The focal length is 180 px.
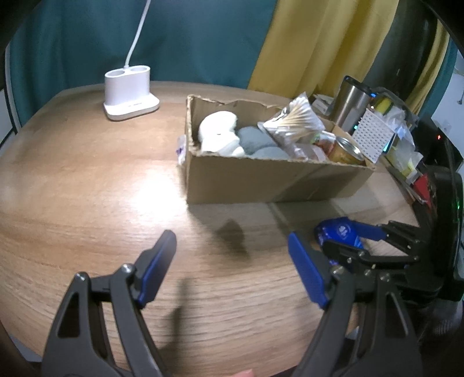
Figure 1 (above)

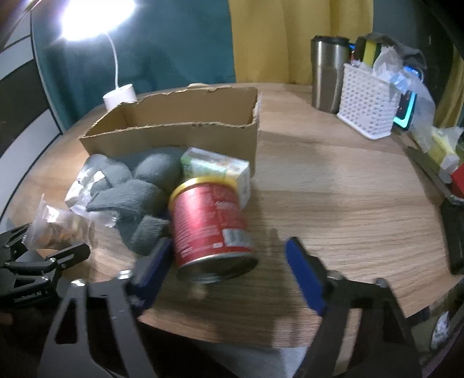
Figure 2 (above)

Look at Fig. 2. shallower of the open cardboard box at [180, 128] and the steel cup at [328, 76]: the open cardboard box
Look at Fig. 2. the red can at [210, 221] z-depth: 0.102 m
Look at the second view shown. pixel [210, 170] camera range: 0.148 m
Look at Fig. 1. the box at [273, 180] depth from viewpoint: 0.160 m
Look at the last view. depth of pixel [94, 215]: 0.155 m
